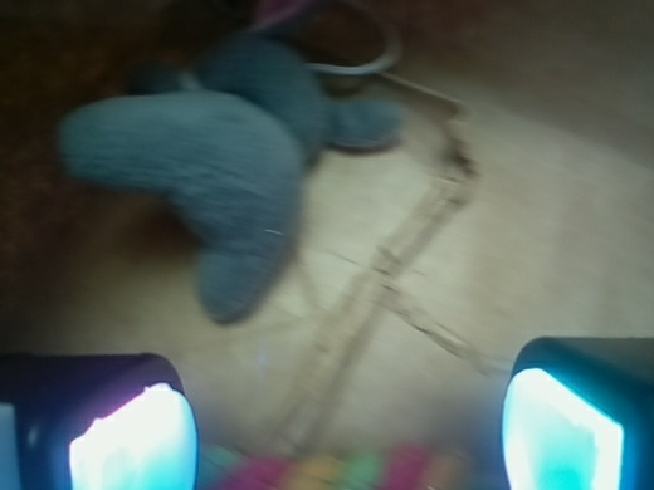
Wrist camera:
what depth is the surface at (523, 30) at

~11.2 centimetres

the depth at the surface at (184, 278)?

~11.4 centimetres

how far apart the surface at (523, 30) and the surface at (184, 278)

~11.8 centimetres

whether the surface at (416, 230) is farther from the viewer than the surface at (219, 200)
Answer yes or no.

Yes

